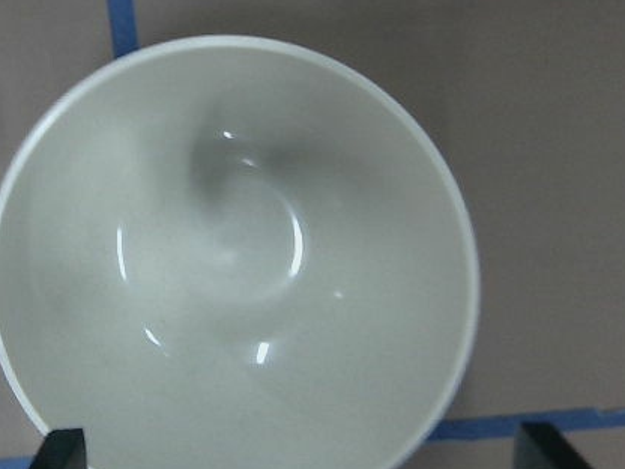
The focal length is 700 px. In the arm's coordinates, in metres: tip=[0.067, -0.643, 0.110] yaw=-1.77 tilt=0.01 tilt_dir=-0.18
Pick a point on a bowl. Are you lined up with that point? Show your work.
Bowl: pixel (232, 256)
Where the gripper would land: (274, 303)
Gap right in the image: about -0.017 m
Gap up in the image: about 0.019 m
Image right, in the arm's axes = (cos(yaw), sin(yaw)) = (cos(-1.77), sin(-1.77)) = (-0.198, -0.980)
Image up, in the arm's axes = (-sin(yaw), cos(yaw)) = (0.980, -0.198)
Move = gap right * image right + gap up * image up = -0.017 * (-0.198, -0.980) + 0.019 * (0.980, -0.198) = (0.022, 0.013) m
Target = tip + move = (0.067, -0.643) + (0.022, 0.013) = (0.089, -0.630) m
Distance to move = sqrt(0.022^2 + 0.013^2) = 0.026 m
Lined up (within 0.02 m)? 0.026 >= 0.02, so no
